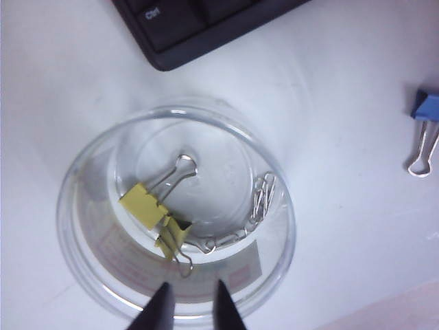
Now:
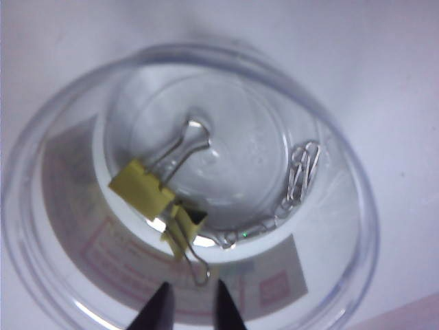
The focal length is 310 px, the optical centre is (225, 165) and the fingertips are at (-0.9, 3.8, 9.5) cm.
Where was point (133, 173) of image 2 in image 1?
[138, 193]
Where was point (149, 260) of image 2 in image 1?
[145, 259]
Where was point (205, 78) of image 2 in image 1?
[193, 123]
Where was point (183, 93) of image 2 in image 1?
[178, 133]
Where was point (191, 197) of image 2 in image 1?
[180, 211]
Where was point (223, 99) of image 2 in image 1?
[207, 140]
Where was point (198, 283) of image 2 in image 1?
[183, 276]
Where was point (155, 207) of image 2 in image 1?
[152, 219]
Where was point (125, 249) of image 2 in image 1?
[127, 248]
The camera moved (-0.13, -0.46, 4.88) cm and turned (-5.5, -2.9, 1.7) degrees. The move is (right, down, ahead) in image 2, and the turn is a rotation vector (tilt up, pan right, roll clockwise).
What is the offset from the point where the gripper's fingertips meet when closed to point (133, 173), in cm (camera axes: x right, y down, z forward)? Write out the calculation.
Same point in image 1: (138, 193)
Lens distortion: small
With the camera's turn undone = (138, 193) rotated by (5.5, 2.9, -1.7) degrees = (155, 165)
Disparity in x = 155 - 133 = 22 px
Pixels from centre = 155 - 225 = -70 px
Depth = (focal length * move right - pixels from centre * move ahead) / disparity = (310 * (-0.13) - (-70) * 4.88) / 22 = (-40.3 - (-341.6)) / 22 = 301.3 / 22 = 13.7 cm
Right of the camera = (x - centre x) * depth / focal length = (133 - 225) * 13.7 / 310 = -4.1 cm
Down from the camera = (y - centre y) * depth / focal length = (173 - 165) * 13.7 / 310 = 0.4 cm
From the fingertips = (right, down, depth) - fingertips = (-4.1, 0.4, 13.7) - (-0.9, 3.8, 9.5) = (-3.2, -3.4, 4.2) cm
Between the fingers? no
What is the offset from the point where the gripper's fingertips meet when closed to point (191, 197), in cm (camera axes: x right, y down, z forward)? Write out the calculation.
Same point in image 1: (180, 211)
Lens distortion: small, but the parallax is too slight for a reliable depth
Depth: about 15.1 cm
Right of the camera = (x - centre x) * depth / focal length = (191 - 225) * 15.1 / 310 = -1.7 cm
Down from the camera = (y - centre y) * depth / focal length = (197 - 165) * 15.1 / 310 = 1.6 cm
From the fingertips = (right, down, depth) - fingertips = (-1.7, 1.6, 15.1) - (-0.9, 3.8, 9.5) = (-0.8, -2.2, 5.6) cm
Between the fingers? no
